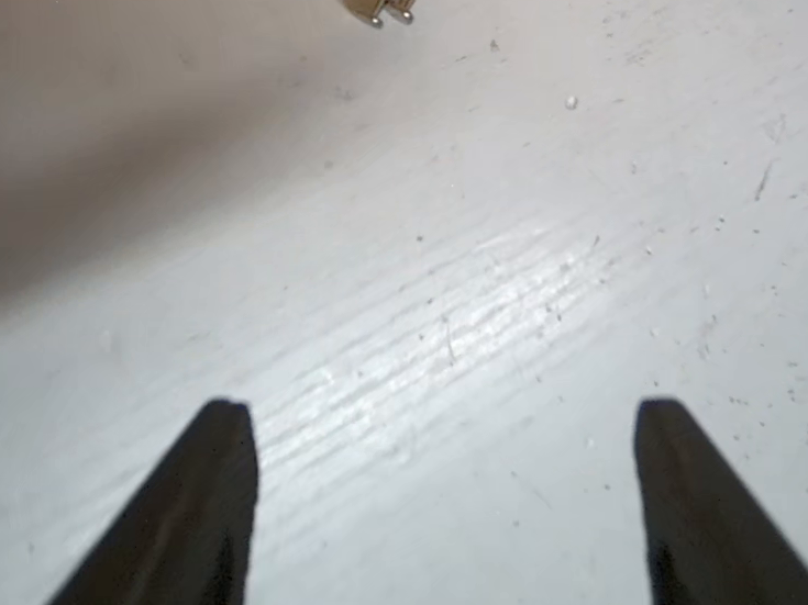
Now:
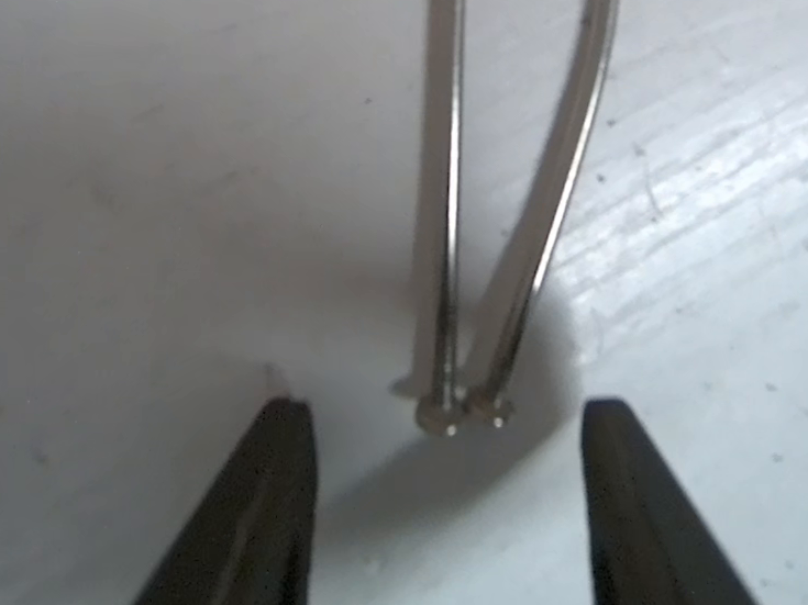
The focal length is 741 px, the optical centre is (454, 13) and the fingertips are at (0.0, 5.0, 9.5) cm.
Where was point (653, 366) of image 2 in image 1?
[445, 462]
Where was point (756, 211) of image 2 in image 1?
[510, 357]
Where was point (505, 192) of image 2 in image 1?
[363, 347]
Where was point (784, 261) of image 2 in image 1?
[525, 390]
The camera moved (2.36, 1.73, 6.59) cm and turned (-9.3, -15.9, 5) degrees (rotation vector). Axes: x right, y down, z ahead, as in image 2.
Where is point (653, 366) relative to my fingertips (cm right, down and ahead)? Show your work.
In image 1: (445, 462)
Lens distortion: small, but non-square pixels can throw off triangulation
Estimated depth ≈ 10.5 cm
Right of the camera ≈ 2.8 cm
Down from the camera ≈ 4.7 cm
From the fingertips = (right, down, depth) - fingertips = (2.8, 4.7, 10.5) - (0.0, 5.0, 9.5) = (2.8, -0.3, 1.0) cm
Between the fingers? maybe
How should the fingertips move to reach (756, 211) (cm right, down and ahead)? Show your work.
In image 1: (510, 357)
Lens distortion: small, but non-square pixels can throw off triangulation
Estimated depth ≈ 10.5 cm
Right of the camera ≈ 4.3 cm
Down from the camera ≈ 2.6 cm
From the fingertips = (right, down, depth) - fingertips = (4.3, 2.6, 10.5) - (0.0, 5.0, 9.5) = (4.3, -2.4, 1.0) cm
Between the fingers? no
